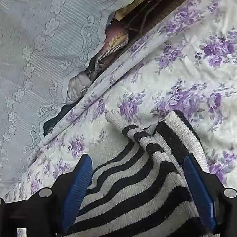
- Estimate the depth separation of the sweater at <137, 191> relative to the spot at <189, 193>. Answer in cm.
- About 5.2 cm.
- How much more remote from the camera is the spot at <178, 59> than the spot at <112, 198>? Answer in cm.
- About 3.5 cm.
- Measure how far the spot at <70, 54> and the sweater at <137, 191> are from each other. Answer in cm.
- About 39.3 cm.
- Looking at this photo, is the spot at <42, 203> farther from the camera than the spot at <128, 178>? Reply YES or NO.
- NO.
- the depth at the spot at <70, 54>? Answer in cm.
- About 44.7 cm.
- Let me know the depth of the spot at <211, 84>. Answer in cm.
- About 18.4 cm.
